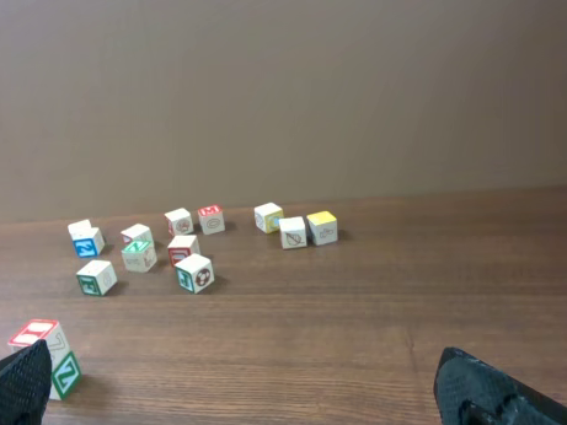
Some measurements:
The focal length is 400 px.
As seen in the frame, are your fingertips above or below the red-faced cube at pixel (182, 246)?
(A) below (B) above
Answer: A
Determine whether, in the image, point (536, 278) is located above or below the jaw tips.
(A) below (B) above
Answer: B
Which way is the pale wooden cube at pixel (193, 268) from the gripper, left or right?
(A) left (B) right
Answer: A
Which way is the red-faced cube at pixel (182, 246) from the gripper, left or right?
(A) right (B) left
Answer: B
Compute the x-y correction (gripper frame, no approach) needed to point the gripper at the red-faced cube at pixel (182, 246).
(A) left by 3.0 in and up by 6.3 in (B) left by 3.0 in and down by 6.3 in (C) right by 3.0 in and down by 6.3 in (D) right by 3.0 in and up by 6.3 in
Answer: B
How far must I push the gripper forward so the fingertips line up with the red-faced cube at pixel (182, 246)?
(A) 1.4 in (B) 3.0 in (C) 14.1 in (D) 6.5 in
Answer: C
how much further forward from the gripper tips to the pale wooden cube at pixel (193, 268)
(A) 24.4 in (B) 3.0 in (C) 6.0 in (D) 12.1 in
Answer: D
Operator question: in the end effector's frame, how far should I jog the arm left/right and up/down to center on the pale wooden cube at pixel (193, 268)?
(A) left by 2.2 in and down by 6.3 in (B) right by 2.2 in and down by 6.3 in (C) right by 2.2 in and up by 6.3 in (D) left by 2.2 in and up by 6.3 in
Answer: A
